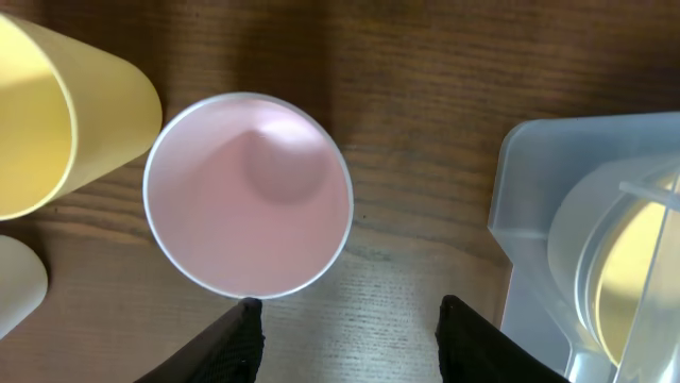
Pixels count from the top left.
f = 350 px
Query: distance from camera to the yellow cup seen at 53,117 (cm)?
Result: 18.3 cm.
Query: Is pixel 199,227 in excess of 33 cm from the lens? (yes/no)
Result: No.
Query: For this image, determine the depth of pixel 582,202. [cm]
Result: 17.6 cm.
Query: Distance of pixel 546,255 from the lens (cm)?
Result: 22.3 cm.
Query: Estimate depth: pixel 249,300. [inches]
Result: 3.6 in.
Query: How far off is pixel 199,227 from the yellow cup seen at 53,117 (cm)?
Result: 11.6 cm.
